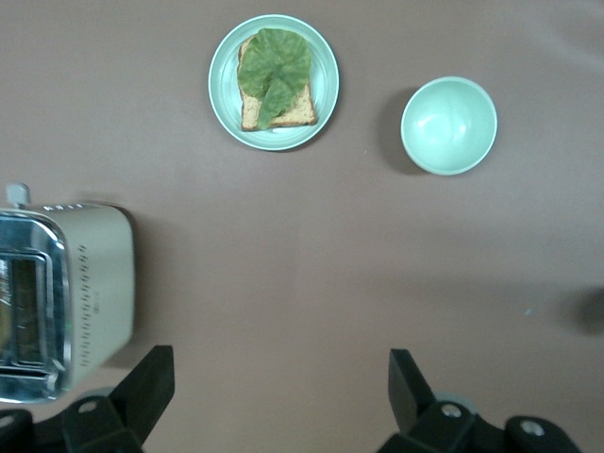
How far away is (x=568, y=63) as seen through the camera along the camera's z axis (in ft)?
1.804

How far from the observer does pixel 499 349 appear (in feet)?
2.011

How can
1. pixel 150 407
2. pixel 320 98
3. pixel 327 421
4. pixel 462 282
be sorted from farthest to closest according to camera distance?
1. pixel 327 421
2. pixel 462 282
3. pixel 320 98
4. pixel 150 407

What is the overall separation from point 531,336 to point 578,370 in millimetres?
101

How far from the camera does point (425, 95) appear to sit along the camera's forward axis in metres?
0.537

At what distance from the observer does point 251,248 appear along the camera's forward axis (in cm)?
61.0

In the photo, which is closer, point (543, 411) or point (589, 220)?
point (589, 220)

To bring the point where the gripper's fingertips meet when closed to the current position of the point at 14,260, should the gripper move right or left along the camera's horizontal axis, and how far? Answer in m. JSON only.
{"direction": "left", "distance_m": 0.346}

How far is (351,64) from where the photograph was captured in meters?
0.564

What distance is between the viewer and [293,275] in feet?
2.009

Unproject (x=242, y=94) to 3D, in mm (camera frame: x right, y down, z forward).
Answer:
(-97, -209, 560)

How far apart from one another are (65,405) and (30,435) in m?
0.718

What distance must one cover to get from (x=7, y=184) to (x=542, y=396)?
979 millimetres

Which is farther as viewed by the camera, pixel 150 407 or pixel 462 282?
pixel 462 282

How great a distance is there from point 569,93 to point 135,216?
0.717 metres

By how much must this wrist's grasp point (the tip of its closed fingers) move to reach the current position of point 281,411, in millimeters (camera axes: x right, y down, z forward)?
(-31, 258, 481)

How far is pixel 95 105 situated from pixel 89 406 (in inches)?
24.11

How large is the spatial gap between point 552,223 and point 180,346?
65.4 cm

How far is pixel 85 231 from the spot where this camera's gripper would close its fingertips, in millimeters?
432

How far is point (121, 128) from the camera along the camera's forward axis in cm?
59.3

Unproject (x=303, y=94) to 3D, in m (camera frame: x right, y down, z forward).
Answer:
(-0.002, -0.205, 0.552)

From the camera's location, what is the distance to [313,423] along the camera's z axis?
645 millimetres

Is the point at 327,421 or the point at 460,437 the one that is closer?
the point at 460,437

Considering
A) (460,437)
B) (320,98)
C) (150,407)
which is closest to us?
(460,437)

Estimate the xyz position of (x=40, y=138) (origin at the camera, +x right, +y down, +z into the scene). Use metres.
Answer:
(-0.439, -0.153, 0.601)

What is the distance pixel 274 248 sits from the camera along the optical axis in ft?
1.994

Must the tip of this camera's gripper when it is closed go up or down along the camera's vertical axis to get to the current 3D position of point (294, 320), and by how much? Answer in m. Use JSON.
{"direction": "down", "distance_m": 0.090}
